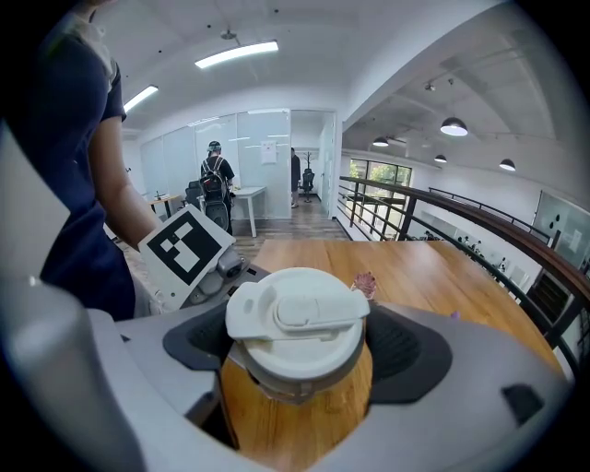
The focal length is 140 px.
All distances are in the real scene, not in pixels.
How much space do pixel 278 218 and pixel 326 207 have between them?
115.4cm

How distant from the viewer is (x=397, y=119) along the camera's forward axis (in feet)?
8.904

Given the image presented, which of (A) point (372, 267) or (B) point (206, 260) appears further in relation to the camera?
(A) point (372, 267)

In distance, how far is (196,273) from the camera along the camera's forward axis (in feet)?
0.346

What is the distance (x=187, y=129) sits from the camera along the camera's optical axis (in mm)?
2101

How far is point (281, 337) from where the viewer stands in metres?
0.061

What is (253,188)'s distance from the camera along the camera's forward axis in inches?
99.09

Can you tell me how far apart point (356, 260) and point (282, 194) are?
2.624 m

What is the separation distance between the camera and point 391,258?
1.514 ft

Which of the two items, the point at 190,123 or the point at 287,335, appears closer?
the point at 287,335

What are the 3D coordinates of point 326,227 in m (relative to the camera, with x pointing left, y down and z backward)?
(-0.573, -0.116, -2.711)

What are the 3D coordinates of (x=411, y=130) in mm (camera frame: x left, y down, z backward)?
(-3483, -3147, -2952)

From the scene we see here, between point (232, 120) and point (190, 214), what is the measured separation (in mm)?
3282

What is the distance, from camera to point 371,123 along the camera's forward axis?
3.293 m

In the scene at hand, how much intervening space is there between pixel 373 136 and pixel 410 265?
15.800 feet

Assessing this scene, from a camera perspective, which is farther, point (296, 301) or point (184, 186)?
point (184, 186)

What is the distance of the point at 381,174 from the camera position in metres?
4.189

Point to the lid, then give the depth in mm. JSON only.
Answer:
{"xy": [295, 314], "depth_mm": 69}
